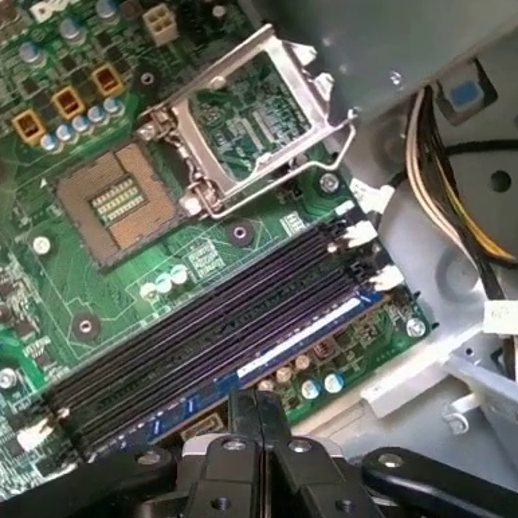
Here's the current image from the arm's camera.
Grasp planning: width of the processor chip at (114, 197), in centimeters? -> About 3.9 centimeters across.
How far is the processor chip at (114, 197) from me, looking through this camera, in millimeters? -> It's 220 millimeters away.
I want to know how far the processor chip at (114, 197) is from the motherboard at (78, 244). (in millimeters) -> I'd say 25 millimeters.
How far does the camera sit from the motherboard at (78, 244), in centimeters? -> Somewhere near 22.1 centimeters.
